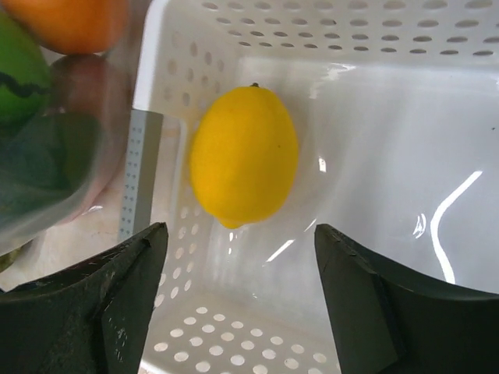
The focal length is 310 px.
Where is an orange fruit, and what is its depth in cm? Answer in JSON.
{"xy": [68, 26], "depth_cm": 19.7}
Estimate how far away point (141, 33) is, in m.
0.260
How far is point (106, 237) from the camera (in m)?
0.292
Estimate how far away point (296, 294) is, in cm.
22.1
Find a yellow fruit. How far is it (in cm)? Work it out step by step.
Location: (243, 161)
Edge pixels: (224, 94), (261, 220)
Size in pixels = sqrt((261 - 224)^2 + (220 - 94)^2) = 131 px
Real size: about 7.6 cm
Depth = focal length * real size / size in pixels = 310 * 7.6 / 131 = 18.0 cm
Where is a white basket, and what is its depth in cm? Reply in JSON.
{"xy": [385, 83], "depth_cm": 19.0}
